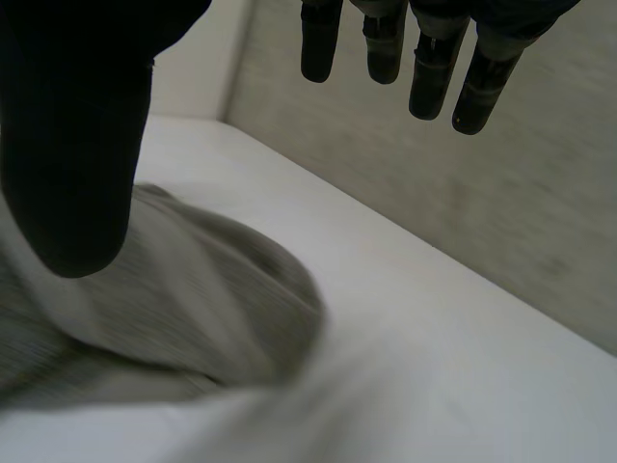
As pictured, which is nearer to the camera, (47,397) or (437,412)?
(47,397)

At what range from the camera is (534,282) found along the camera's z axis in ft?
1.925

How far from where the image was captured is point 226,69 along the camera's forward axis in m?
0.893

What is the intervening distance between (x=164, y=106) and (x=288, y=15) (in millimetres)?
329

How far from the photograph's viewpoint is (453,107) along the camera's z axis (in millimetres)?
625

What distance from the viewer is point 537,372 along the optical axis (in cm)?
42.9

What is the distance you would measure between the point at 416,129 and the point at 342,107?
0.535 feet

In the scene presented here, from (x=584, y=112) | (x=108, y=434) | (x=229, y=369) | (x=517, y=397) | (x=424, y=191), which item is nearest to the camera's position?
(x=108, y=434)

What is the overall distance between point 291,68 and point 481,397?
71.2 centimetres

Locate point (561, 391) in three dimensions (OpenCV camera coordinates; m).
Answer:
(0.282, 0.179, 0.414)

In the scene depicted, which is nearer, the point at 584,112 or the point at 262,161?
the point at 584,112

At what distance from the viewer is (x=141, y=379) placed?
242 mm

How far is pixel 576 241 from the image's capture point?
54.6 centimetres

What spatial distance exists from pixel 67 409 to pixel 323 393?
0.170m

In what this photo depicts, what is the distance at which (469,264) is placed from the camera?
0.642 m

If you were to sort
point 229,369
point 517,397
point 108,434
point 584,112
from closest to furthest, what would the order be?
point 108,434, point 229,369, point 517,397, point 584,112

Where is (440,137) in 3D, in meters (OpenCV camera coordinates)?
(0.230, -0.155, 0.646)

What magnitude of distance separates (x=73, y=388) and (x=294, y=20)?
0.790 m

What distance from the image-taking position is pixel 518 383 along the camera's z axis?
397 mm

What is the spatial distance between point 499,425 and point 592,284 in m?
0.334

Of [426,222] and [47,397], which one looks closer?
[47,397]

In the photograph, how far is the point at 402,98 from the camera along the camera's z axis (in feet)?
2.222

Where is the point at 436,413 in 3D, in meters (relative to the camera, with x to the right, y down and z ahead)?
(0.110, 0.155, 0.316)
